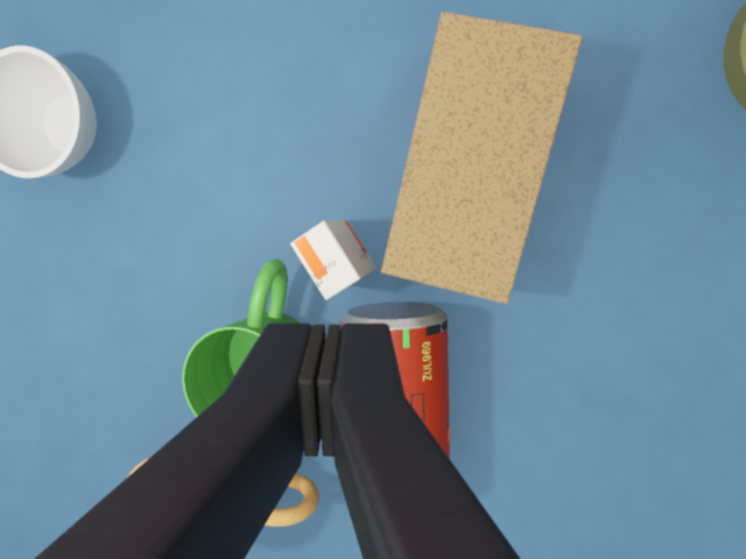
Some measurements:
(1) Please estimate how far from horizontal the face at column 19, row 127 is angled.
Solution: 56 deg.
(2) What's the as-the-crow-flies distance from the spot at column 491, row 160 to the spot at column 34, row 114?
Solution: 13.1 inches.
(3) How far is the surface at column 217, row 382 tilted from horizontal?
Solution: 88 deg.
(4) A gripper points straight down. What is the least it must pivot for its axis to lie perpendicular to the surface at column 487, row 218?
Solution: 0 deg.
